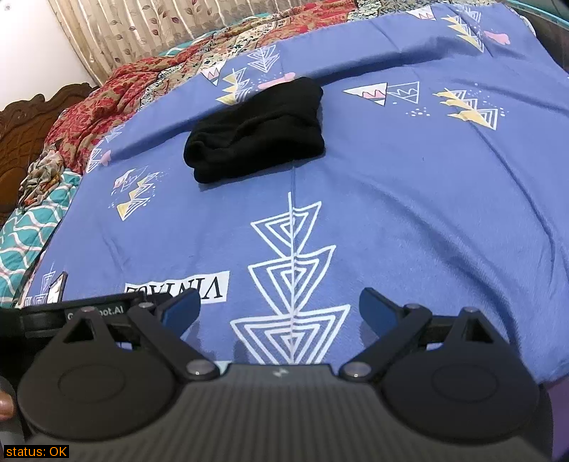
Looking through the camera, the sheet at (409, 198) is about 221 mm away.
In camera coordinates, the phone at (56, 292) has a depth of 357 mm.
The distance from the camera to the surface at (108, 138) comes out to 732 mm.
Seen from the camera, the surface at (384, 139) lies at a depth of 301 mm.
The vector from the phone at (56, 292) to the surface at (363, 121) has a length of 610 mm.
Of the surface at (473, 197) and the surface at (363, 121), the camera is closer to the surface at (473, 197).
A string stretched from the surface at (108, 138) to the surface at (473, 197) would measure 981 mm.
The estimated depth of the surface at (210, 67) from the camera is 589 mm.
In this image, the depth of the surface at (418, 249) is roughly 190 mm.
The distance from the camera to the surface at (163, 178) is 462 mm.
